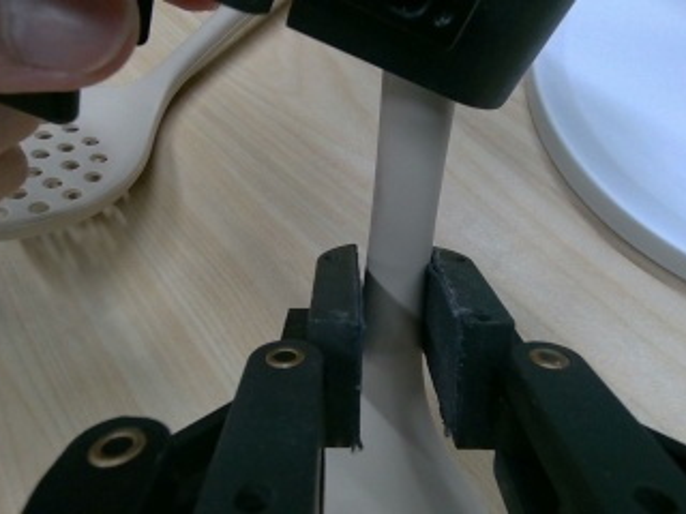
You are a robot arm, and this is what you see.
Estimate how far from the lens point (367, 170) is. Approximately 18.8 centimeters.
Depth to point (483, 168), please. 18.0 centimeters.
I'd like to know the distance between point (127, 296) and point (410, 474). Roughly 13.1 centimeters.
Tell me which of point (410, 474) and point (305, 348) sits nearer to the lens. The closer one is point (305, 348).
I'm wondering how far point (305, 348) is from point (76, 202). Roughly 14.8 centimeters.
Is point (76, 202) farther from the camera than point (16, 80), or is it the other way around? Point (76, 202), it's more distant.
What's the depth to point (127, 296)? Point (127, 296) sits about 18.3 centimeters away.
